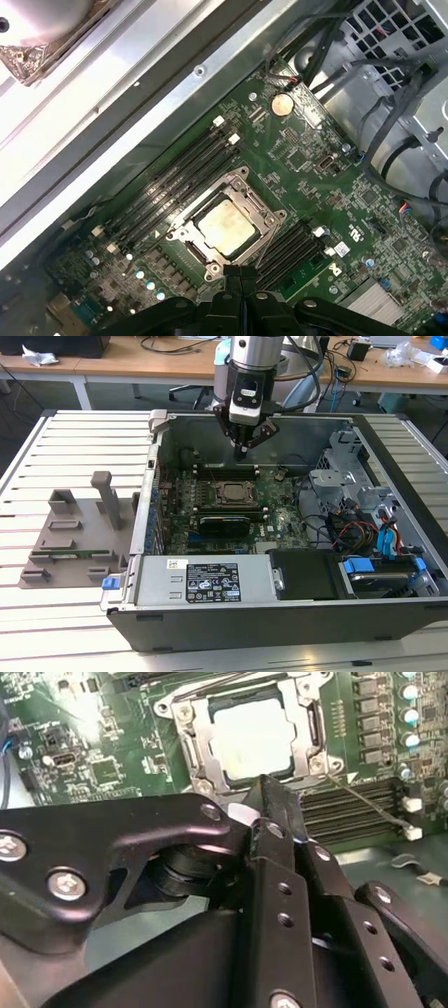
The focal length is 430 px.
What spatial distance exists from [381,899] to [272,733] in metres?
0.154

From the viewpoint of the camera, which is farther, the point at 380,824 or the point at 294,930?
the point at 380,824

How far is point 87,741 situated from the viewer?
259 millimetres

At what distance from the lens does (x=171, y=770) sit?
0.875ft

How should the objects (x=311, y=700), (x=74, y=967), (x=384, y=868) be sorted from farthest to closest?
1. (x=384, y=868)
2. (x=311, y=700)
3. (x=74, y=967)

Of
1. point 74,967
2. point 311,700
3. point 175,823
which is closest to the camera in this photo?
point 74,967

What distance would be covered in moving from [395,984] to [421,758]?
219 mm

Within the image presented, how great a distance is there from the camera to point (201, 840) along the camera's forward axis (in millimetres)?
110

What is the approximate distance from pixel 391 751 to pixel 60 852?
0.759 ft

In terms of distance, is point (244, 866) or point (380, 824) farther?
point (380, 824)

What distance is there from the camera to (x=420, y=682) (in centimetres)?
23.9

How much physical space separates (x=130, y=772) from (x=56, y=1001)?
0.219 metres

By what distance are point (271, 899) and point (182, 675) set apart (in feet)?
0.609

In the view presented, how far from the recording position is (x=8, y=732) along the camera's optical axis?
25.6 cm

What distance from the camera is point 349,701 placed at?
245mm

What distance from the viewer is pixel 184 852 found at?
0.108 meters

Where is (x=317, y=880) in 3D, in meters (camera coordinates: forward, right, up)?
(0.112, 0.025, -0.011)

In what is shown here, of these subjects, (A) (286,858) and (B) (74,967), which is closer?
(B) (74,967)

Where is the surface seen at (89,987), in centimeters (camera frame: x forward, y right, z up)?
(6.4, -1.9, -2.1)

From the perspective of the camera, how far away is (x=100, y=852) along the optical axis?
0.083 metres

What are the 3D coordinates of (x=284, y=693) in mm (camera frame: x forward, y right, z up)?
(236, 34, 82)

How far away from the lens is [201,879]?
4.44 inches

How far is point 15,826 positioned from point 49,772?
206mm
